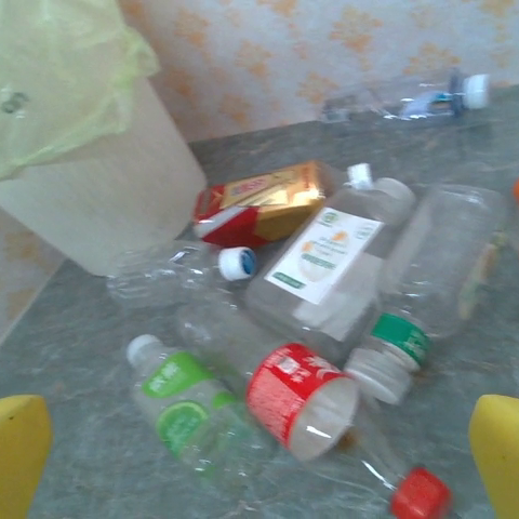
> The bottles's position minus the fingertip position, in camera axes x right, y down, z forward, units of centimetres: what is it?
(12.2, -3.2, 19.2)
